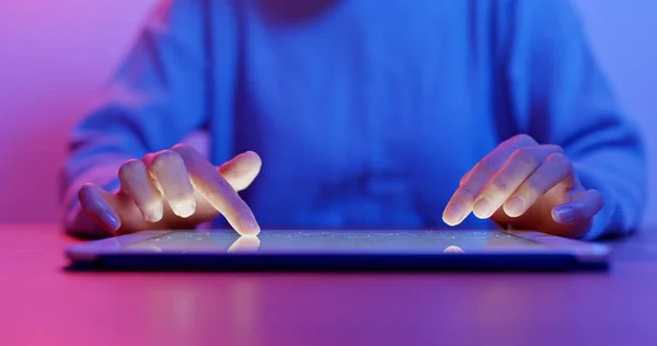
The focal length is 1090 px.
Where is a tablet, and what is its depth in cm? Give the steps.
Pixel: (338, 252)
Endpoints: (67, 252), (606, 252)
Apparent size = 606 - 67 = 539 px
True size ~ 27.5 cm
Depth = focal length * true size / apparent size = 1090 * 27.5 / 539 = 55.6 cm
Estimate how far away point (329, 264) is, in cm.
55.1
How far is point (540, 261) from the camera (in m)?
0.551
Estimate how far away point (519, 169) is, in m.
0.695
